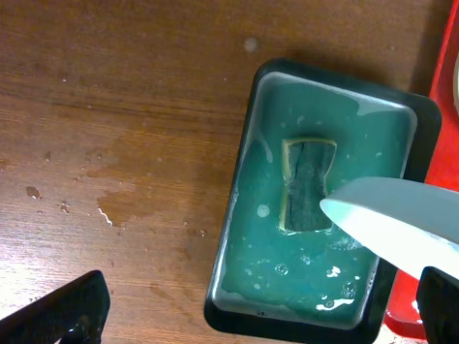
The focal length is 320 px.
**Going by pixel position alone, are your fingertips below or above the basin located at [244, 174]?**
The fingertips appear below the basin located at [244, 174] in the shot.

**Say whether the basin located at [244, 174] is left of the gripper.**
Yes

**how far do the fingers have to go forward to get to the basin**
0.223 m forward.

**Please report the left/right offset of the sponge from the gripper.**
Probably 0.043 m right.

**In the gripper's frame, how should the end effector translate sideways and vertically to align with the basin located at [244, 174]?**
Shift 0.022 m left and 0.072 m down.

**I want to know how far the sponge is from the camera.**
Maybe 0.319 m.

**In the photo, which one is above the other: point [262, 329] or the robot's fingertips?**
In the photo, the robot's fingertips are above point [262, 329].

